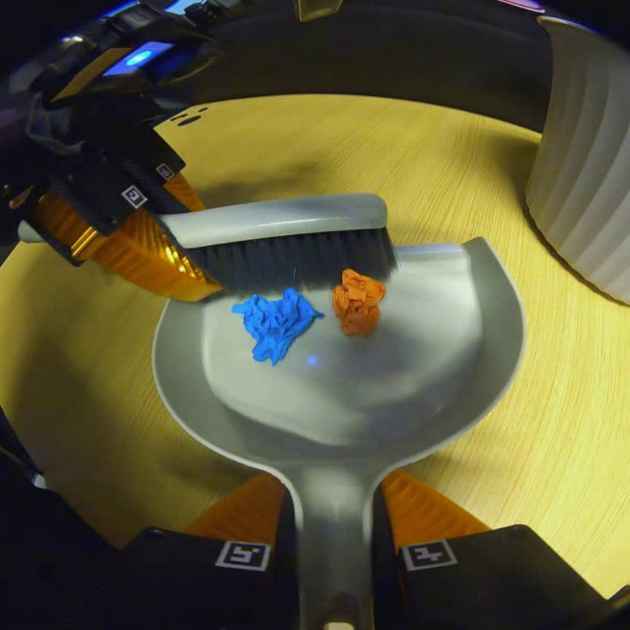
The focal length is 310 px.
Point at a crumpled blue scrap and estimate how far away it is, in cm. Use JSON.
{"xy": [277, 323], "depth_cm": 17.4}
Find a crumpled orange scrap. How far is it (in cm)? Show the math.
Pixel: (358, 300)
Edges: (332, 297), (380, 313)
Size in pixels = sqrt((380 - 332)**2 + (313 - 297)**2) = 51 px
True size ~ 2.8 cm
Depth = focal length * true size / size in pixels = 310 * 2.8 / 51 = 17.0 cm
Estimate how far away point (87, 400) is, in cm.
19.5
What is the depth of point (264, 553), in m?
0.062
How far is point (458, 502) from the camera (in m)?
0.136
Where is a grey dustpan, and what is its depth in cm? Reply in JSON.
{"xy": [379, 382], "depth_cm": 15.9}
